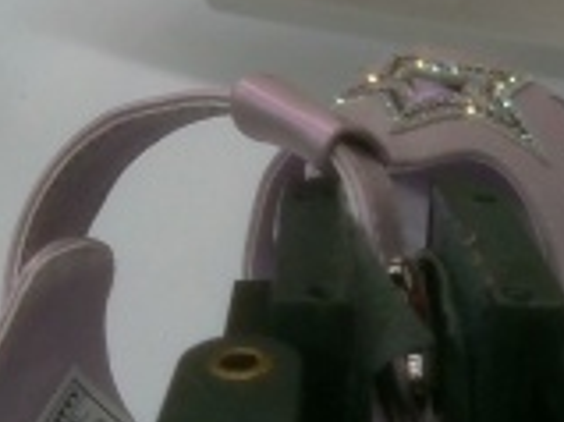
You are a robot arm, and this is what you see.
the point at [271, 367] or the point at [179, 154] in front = point at [271, 367]
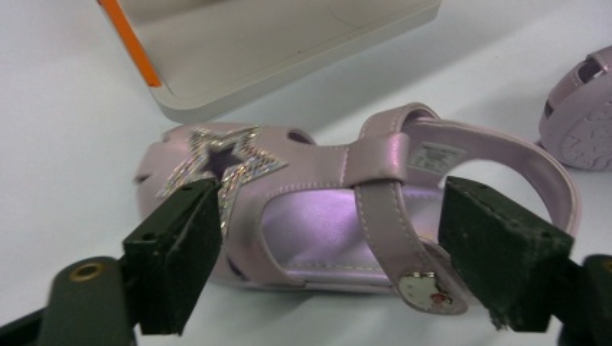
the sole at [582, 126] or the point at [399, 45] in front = sole at [582, 126]
